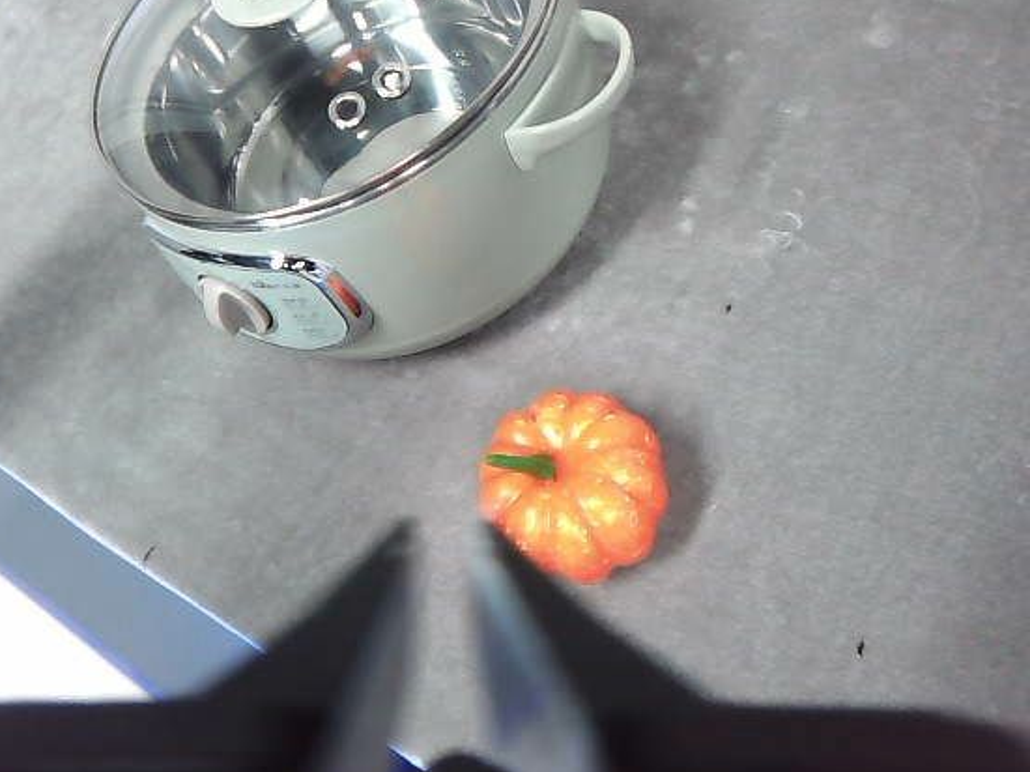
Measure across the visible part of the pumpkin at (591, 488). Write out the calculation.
Actual size ≈ 7.7 cm
Opposite edges: (489, 449), (661, 515)
Size in the image = √((661 − 489)² + (515 − 449)²) = 184 px
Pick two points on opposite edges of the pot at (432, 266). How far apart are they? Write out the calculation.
Actual size ≈ 25.6 cm
Opposite edges: (96, 144), (610, 144)
Size in the image = 610 − 96 = 514 px
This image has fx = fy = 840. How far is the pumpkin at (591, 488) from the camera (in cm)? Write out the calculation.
Distance from the camera = focal length × actual size / size in the image = 840 × 7.7 / 184 = 35.2 cm
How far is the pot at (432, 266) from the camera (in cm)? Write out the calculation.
Distance from the camera = focal length × actual size / size in the image = 840 × 25.6 / 514 = 41.8 cm
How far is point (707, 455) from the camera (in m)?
0.383
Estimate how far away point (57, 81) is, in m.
0.705
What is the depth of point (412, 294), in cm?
39.2
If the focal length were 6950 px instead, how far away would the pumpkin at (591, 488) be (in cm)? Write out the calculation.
Distance from the camera = focal length × actual size / size in the image = 6950 × 7.7 / 184 = 290.8 cm
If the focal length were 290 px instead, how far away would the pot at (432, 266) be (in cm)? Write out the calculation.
Distance from the camera = focal length × actual size / size in the image = 290 × 25.6 / 514 = 14.4 cm
